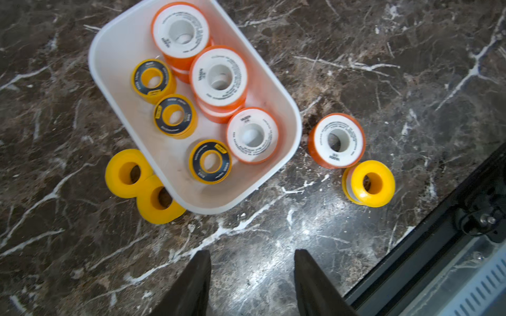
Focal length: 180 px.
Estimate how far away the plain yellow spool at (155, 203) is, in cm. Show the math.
Real size ≈ 5.3 cm
Endpoints: (142, 187), (170, 221)
Size in the image = √((170 - 142)² + (221 - 187)²) = 44 px
Distance = focal length · real size / size in the image = 180 · 5.3 / 44 = 21.7 cm
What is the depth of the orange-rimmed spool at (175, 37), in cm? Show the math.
Real size ≈ 6.9 cm
Endpoints: (158, 48), (205, 19)
Size in the image = √((205 - 158)² + (48 - 19)²) = 55 px
Distance = focal length · real size / size in the image = 180 · 6.9 / 55 = 22.6 cm
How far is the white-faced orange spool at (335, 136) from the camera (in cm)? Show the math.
Real size ≈ 7.1 cm
Endpoints: (334, 113), (338, 168)
Size in the image = √((338 - 334)² + (168 - 113)²) = 55 px
Distance = focal length · real size / size in the image = 180 · 7.1 / 55 = 23.2 cm
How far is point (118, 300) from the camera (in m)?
0.225
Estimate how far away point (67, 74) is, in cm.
26.2
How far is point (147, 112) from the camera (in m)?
0.253
